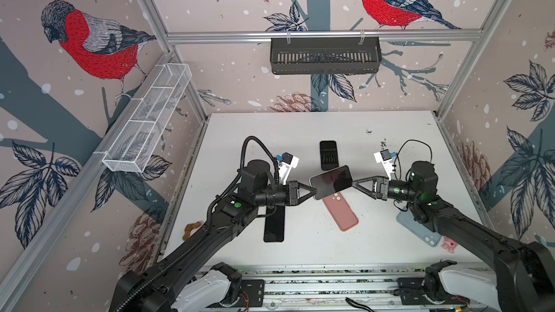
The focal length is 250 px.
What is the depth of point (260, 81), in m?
1.132
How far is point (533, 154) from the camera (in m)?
0.736
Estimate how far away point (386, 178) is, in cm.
69.6
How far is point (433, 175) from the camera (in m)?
0.641
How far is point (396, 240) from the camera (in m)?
0.854
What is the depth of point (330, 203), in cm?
92.2
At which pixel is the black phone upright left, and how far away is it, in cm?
(277, 235), 85.7 cm
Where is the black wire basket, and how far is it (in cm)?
(289, 54), 95.8 cm
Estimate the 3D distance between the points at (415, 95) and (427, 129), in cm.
16.9
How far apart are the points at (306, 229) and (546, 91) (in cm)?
82.3
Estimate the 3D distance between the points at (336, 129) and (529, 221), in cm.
76.0
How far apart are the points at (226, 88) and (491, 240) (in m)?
1.091
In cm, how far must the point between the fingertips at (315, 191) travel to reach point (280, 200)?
12.0
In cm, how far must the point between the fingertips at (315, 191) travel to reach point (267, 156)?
17.5
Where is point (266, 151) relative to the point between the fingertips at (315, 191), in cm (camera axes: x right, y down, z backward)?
-14.0, -12.1, 2.5
